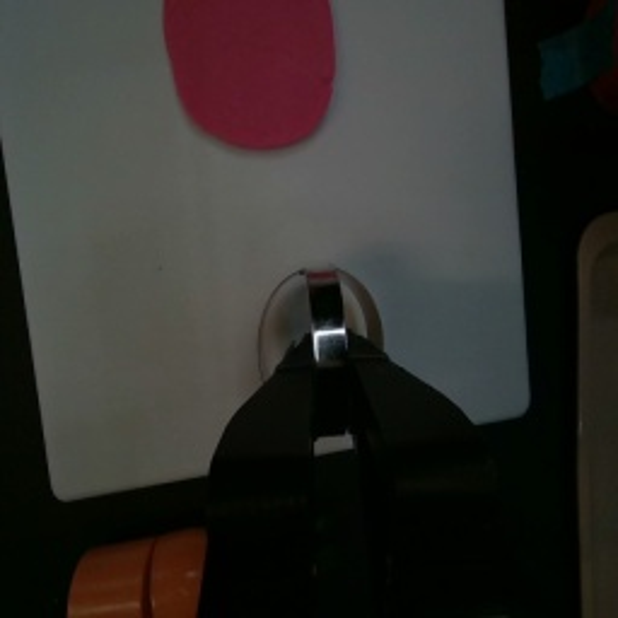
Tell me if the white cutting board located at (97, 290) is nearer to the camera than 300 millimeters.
yes
